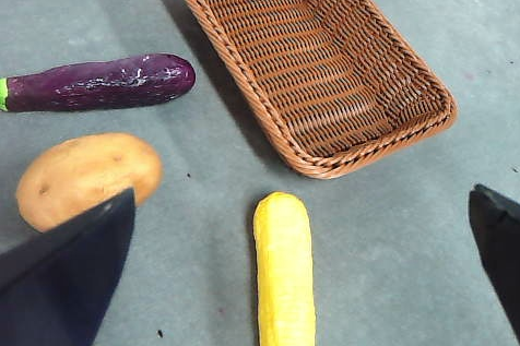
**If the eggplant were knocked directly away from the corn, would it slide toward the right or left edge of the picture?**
left

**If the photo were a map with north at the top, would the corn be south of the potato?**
yes

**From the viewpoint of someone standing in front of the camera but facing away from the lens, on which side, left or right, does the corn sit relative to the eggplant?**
right

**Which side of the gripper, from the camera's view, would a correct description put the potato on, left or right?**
left

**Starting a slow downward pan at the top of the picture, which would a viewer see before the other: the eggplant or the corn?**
the eggplant

